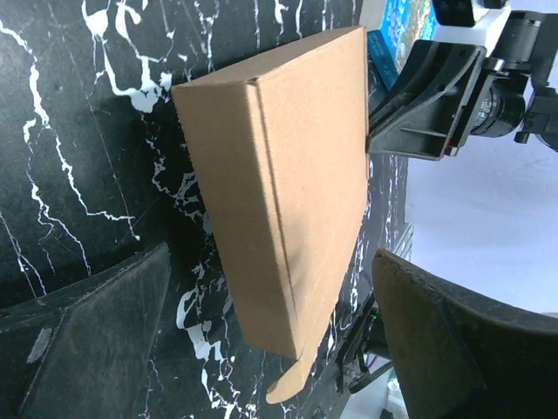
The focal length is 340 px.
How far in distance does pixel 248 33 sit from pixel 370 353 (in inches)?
18.11

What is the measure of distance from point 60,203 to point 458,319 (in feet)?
0.420

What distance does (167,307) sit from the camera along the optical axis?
0.559ft

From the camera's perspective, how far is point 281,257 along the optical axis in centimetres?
14.0

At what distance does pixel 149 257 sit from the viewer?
12.7 centimetres

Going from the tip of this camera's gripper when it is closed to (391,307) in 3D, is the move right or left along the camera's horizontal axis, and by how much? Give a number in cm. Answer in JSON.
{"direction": "right", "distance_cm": 4.4}

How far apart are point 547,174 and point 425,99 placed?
42.7 centimetres

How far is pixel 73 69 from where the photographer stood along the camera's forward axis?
117 mm

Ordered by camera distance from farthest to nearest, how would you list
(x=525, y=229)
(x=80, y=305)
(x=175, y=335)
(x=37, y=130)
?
(x=525, y=229) → (x=175, y=335) → (x=37, y=130) → (x=80, y=305)

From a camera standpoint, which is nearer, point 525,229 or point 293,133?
point 293,133

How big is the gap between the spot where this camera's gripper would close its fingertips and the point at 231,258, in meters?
0.016

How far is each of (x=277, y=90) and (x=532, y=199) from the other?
639 mm

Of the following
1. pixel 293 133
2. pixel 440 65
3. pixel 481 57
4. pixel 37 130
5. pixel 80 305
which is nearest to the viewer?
pixel 80 305

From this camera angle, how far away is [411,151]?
1.016ft

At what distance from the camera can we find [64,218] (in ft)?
0.398

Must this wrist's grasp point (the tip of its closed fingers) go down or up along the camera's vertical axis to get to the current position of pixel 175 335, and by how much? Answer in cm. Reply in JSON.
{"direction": "down", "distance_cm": 4.6}

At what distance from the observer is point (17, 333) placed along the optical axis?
0.200 feet

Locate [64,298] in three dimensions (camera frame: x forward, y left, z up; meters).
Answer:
(0.086, 0.053, -0.022)

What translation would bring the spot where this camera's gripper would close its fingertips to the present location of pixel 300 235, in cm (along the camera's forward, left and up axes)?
(0.9, -1.5, 0.8)

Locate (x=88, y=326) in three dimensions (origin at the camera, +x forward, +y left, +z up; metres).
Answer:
(0.084, 0.046, -0.028)

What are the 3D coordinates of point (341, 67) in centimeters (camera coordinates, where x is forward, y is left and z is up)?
(20.4, -4.1, 8.7)

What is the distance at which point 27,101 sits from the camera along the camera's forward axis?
0.107 metres

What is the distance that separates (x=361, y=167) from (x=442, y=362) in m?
0.212

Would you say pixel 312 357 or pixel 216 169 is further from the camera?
pixel 312 357

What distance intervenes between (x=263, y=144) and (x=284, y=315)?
7.9 cm

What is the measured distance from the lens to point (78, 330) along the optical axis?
80mm

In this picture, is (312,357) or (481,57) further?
(481,57)
